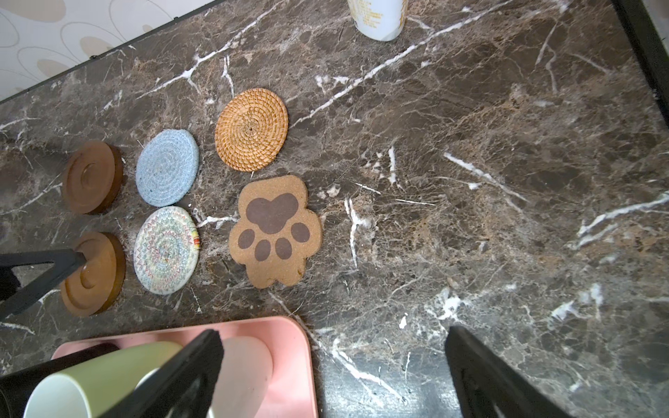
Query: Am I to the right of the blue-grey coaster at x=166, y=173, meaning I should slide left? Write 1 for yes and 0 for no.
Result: 1
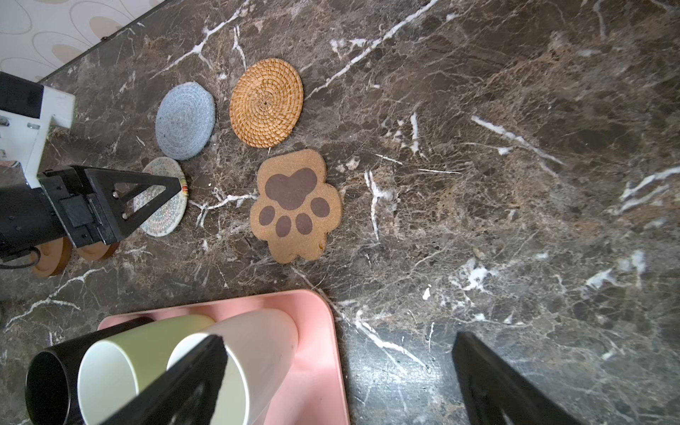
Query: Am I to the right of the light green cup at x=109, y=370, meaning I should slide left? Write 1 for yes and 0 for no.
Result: 1
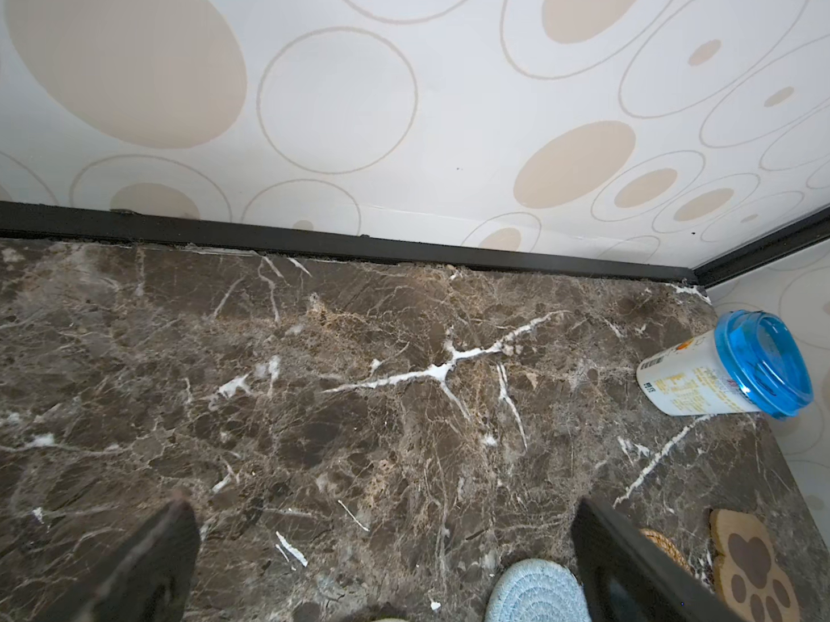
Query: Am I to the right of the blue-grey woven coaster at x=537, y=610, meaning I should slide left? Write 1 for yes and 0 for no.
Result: 0
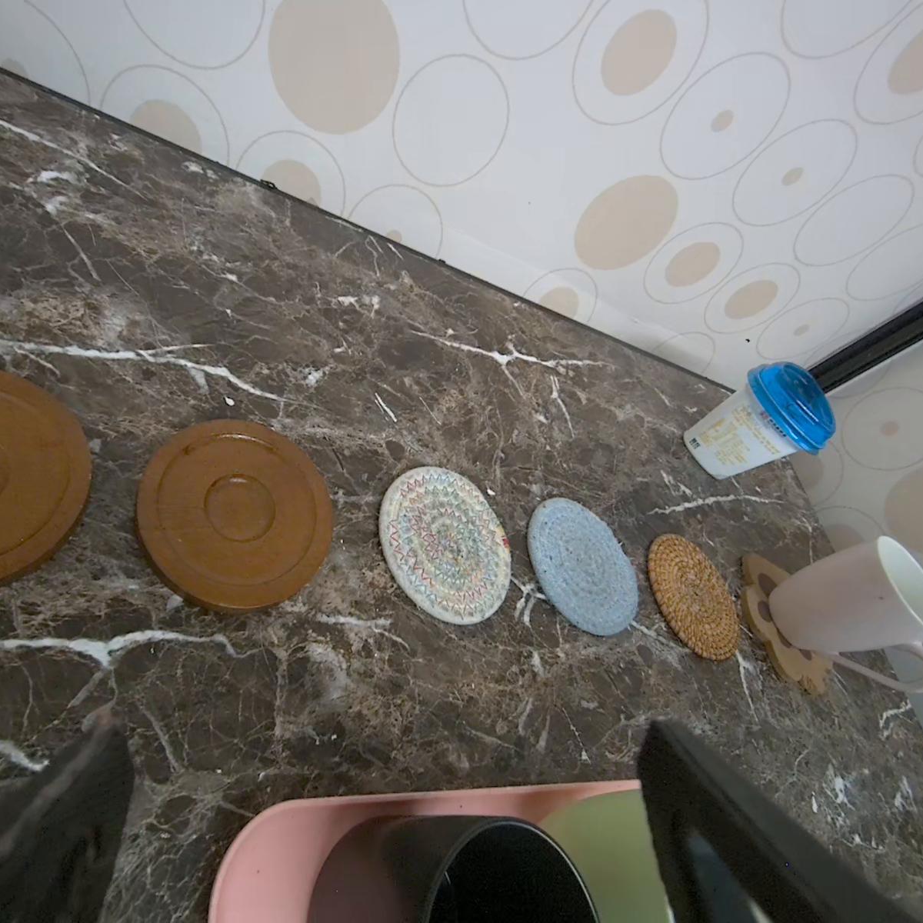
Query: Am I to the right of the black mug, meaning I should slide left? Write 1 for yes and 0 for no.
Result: 0
